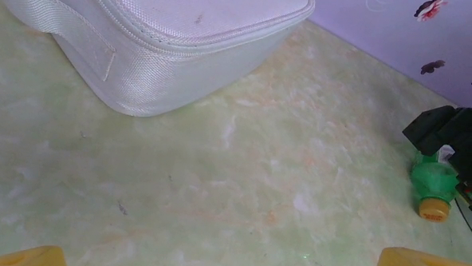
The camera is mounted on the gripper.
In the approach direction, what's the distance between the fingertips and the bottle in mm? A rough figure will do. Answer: I'd say 265 millimeters.
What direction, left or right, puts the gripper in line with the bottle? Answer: I'm going with right.
